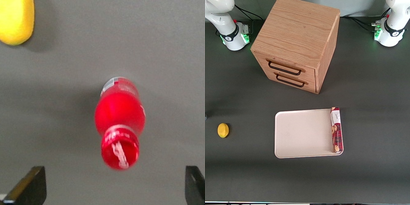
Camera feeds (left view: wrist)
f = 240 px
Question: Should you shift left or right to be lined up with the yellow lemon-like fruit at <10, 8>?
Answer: The answer is left.

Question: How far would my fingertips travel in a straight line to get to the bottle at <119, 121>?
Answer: Around 4.9 cm to the bottle at <119, 121>.

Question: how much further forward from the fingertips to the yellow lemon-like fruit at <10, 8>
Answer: About 13.1 cm.

